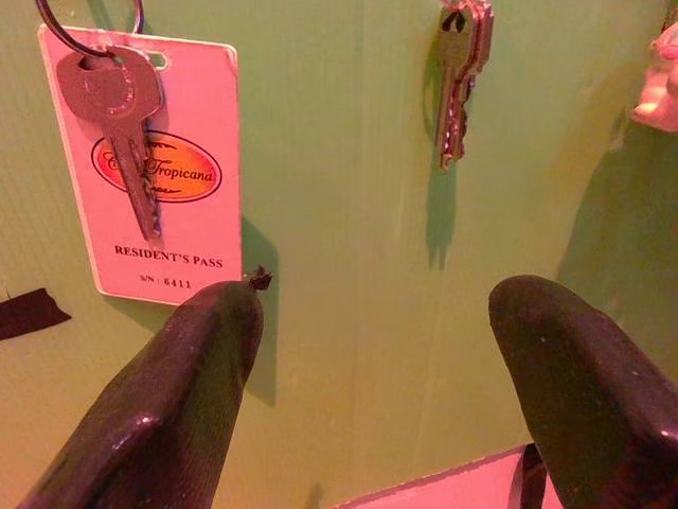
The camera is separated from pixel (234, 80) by 0.112 m.
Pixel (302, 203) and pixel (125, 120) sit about 0.064 m from each other.
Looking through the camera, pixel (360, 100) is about 0.147 m away.
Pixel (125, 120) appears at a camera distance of 0.115 m.
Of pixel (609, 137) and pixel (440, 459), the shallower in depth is pixel (609, 137).
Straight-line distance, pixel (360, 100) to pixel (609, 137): 0.120 m.
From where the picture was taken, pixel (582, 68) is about 0.168 m away.
